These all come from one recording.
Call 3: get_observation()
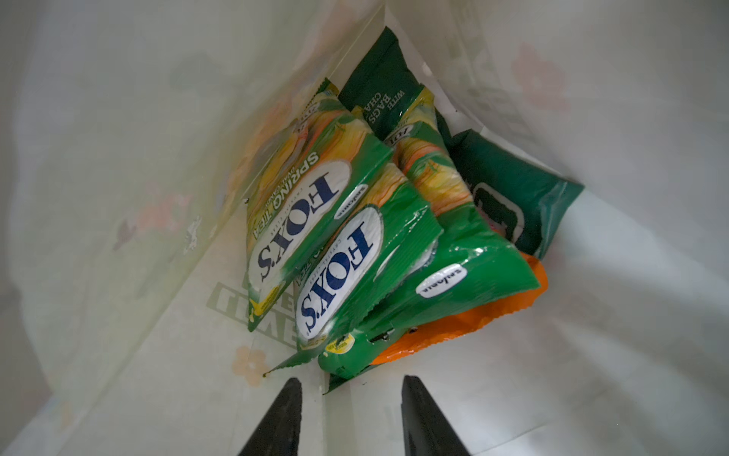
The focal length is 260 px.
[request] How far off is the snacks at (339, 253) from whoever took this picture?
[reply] 14.7 centimeters
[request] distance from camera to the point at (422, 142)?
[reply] 16.7 centimeters
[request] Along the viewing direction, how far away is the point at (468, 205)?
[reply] 13.1 centimeters
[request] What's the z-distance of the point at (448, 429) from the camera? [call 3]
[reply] 6.4 centimeters
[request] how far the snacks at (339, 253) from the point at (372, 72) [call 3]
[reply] 16.9 centimeters
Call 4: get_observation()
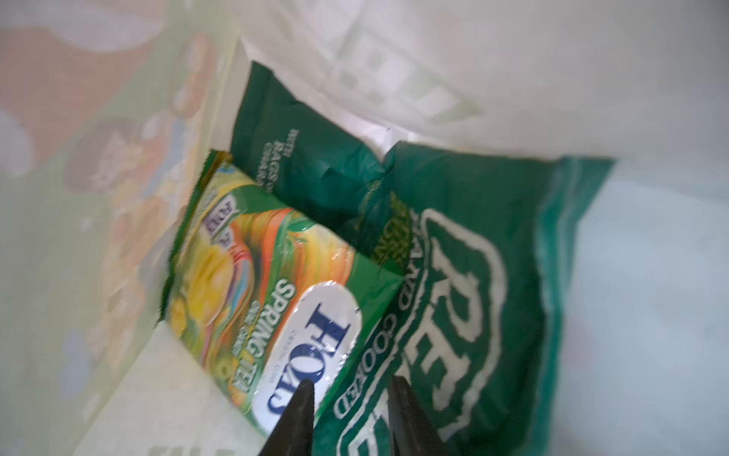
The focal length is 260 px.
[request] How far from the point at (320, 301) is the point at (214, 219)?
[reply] 9.4 centimeters
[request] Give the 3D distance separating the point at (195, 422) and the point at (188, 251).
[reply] 10.4 centimeters
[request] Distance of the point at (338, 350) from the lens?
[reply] 13.9 centimeters
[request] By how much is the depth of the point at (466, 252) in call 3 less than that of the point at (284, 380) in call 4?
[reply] 2.7 centimeters
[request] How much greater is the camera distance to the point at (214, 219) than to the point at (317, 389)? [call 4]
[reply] 3.2 centimeters
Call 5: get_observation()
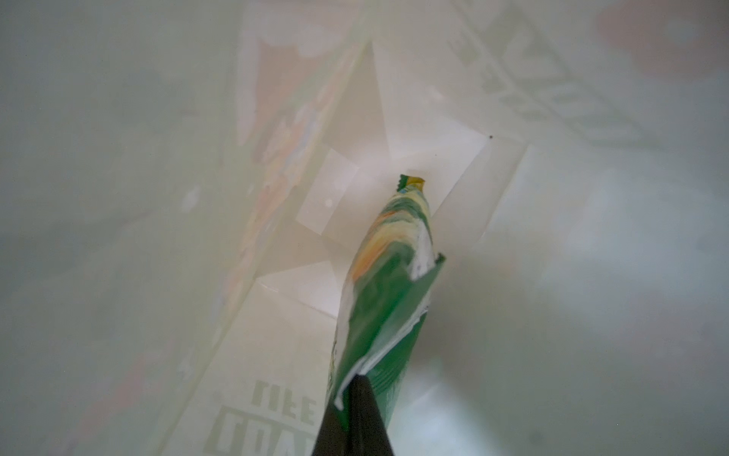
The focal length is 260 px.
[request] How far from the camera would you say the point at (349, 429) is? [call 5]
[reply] 6.7 centimeters
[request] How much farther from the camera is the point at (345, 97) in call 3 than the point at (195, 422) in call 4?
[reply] 8.0 centimeters
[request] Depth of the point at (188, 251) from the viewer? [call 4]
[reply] 18.6 centimeters
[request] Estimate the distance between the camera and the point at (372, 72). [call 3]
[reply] 22.6 centimeters
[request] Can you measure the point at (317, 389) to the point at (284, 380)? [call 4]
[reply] 2.0 centimeters
